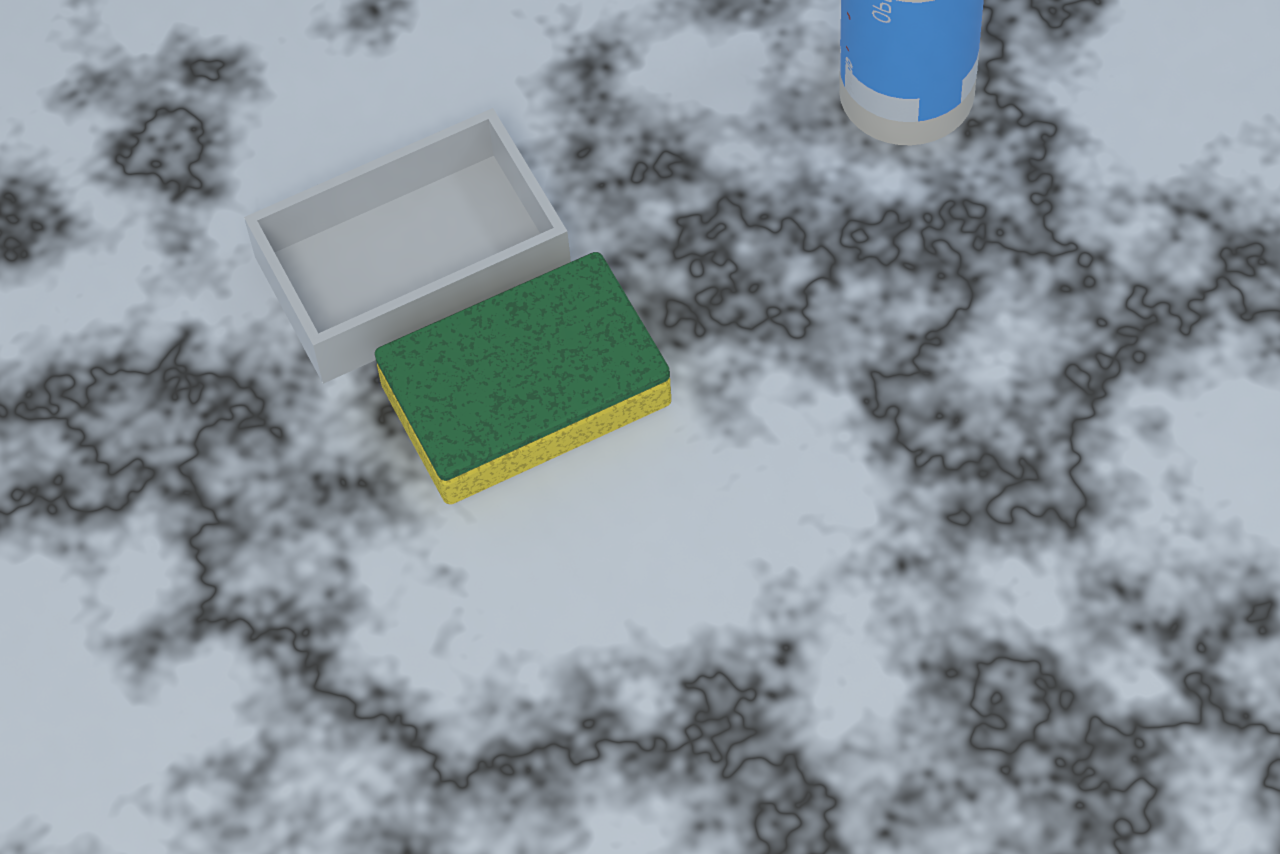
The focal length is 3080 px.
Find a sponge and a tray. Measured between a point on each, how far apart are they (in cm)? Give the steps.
Sponge: at (523, 377), depth ≈ 106.9 cm
Tray: at (406, 241), depth ≈ 112.4 cm
Gap across the image ≈ 6.8 cm
Depth gap = 112.4 - 106.9 = 5.5 cm
Total distance = √(gap across the image² + depth gap²) = √(6.8² + 5.5²) = 8.7 cm
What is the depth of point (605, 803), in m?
1.015
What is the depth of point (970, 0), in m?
1.077
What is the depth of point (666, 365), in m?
1.069
